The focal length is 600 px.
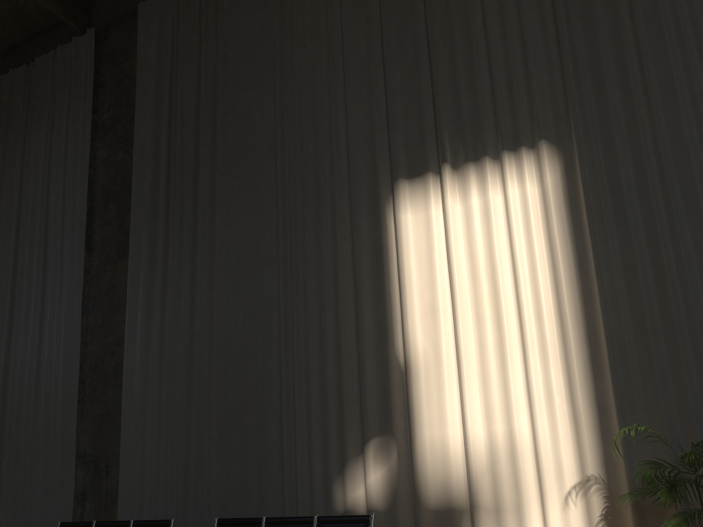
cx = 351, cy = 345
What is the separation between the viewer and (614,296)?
5.62 metres

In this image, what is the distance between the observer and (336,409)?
6.73 meters

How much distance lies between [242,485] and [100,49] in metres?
7.81

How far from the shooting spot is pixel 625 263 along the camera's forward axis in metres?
5.64

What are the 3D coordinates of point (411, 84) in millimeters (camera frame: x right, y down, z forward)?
(702, -3042, 7047)

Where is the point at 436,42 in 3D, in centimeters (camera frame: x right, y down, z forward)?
(98, -347, 691)

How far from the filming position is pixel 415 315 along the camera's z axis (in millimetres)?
6480

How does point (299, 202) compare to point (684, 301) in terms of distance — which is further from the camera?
point (299, 202)

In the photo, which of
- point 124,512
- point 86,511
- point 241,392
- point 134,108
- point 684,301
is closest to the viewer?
point 684,301

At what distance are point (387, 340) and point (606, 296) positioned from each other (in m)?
2.23

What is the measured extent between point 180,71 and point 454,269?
5.45m

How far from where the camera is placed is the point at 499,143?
6.41m

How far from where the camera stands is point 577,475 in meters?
5.52

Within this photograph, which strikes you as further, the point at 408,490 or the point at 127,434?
the point at 127,434

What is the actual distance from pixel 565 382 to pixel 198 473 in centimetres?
444

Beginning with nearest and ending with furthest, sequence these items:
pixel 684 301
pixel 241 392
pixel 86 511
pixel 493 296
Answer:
pixel 684 301
pixel 493 296
pixel 241 392
pixel 86 511

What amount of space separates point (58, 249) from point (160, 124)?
2.52m

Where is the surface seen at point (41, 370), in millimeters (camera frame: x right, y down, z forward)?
(-4681, 380, 9111)

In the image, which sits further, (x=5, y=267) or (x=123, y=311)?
(x=5, y=267)

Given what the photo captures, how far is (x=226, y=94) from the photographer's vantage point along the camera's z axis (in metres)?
8.38

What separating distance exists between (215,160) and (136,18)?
11.8ft

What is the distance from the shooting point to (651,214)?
18.3 ft

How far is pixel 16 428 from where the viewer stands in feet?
29.7
